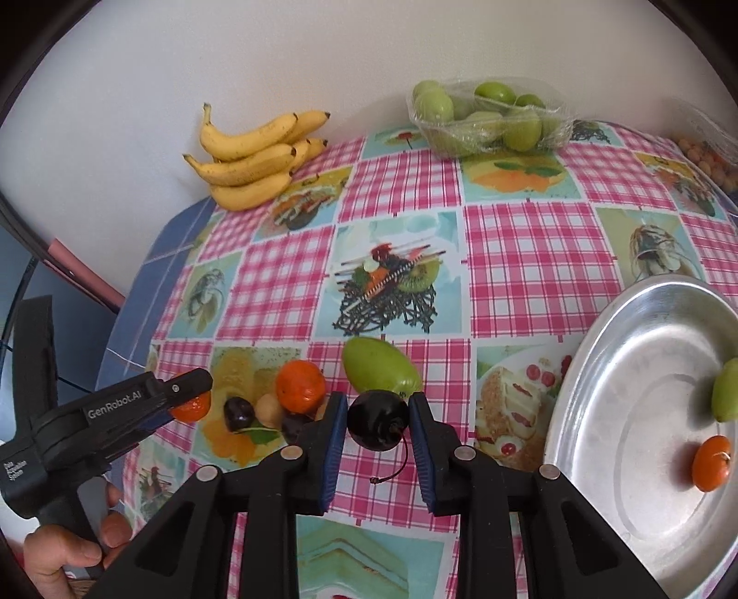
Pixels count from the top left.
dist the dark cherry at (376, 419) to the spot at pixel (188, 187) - 651mm
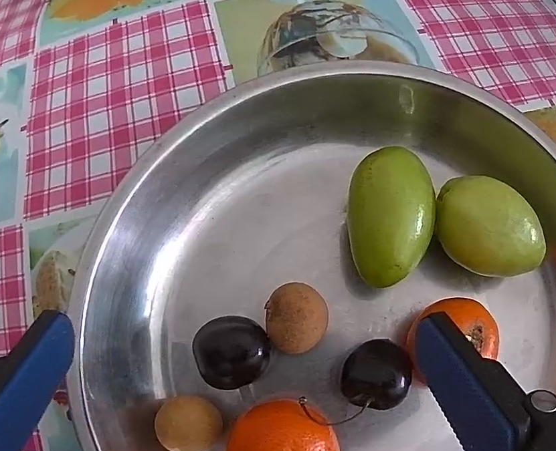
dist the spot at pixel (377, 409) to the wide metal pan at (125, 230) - 122mm
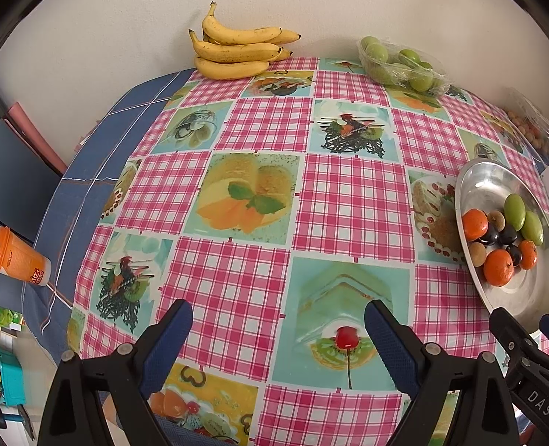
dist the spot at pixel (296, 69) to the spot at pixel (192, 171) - 306mm
